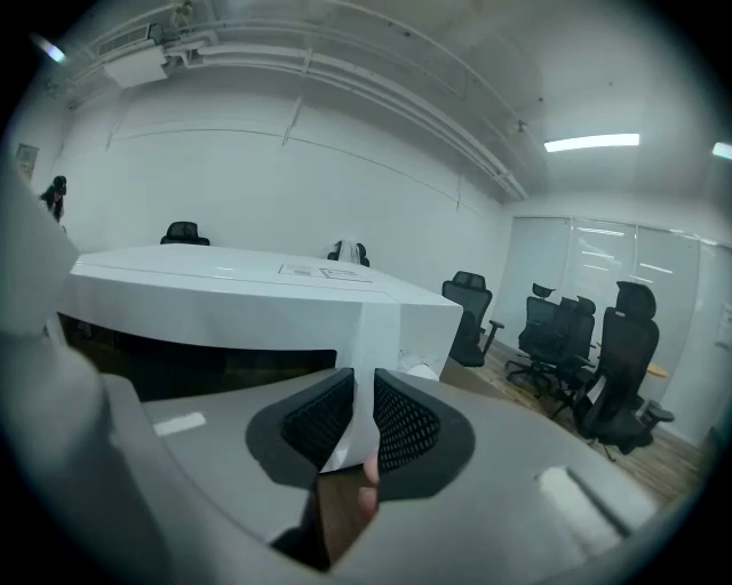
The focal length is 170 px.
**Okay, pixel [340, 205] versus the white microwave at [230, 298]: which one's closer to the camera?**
white microwave at [230, 298]

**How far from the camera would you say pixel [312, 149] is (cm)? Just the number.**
150

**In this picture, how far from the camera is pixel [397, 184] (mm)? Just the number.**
1923

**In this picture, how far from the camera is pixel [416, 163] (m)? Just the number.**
1.95

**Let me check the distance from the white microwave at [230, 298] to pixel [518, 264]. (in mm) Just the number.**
3686

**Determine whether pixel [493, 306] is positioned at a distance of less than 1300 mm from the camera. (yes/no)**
No

